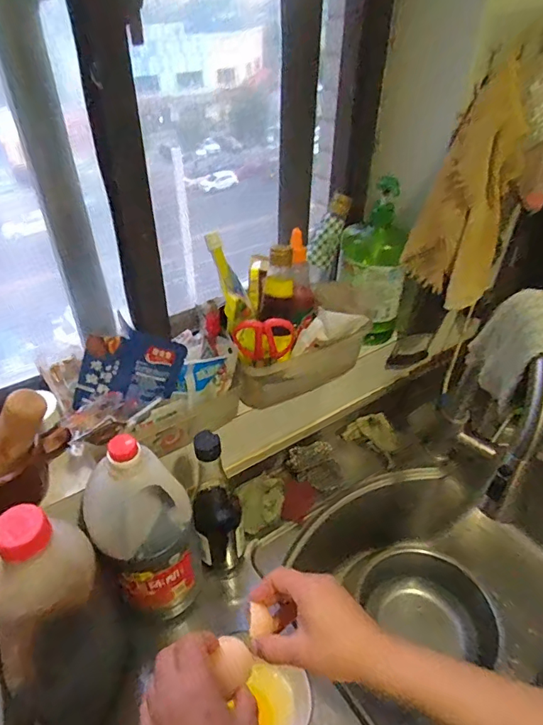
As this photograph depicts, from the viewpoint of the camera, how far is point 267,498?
715 mm

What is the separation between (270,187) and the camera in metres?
0.770

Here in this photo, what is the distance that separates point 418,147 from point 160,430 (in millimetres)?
553

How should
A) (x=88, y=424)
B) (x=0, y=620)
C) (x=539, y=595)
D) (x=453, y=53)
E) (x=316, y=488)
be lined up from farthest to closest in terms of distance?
(x=539, y=595) > (x=316, y=488) > (x=453, y=53) > (x=88, y=424) > (x=0, y=620)

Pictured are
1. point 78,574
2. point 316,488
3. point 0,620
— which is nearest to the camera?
point 0,620

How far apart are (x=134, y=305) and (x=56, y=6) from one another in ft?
1.124

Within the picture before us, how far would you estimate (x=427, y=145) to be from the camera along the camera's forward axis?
685 mm

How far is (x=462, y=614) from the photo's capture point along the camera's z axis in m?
0.806

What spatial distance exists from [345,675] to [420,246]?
1.772 ft

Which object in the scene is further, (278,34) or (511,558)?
(511,558)

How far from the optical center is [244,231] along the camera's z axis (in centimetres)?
82.2

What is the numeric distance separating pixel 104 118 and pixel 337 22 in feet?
1.521

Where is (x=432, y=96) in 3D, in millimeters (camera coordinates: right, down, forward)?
(227, -379, 672)

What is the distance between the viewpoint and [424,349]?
917mm

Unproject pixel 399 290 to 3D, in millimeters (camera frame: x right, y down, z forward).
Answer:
(207, -117, 768)

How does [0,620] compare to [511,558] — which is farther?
[511,558]

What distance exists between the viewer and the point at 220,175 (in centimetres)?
77.6

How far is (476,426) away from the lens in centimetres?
90.6

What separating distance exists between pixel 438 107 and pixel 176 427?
0.572 meters

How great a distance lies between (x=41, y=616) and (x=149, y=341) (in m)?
0.289

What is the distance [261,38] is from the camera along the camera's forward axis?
25.74 inches

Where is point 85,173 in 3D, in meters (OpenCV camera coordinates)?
(-0.230, -0.231, 0.558)

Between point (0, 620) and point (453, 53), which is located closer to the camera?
point (0, 620)
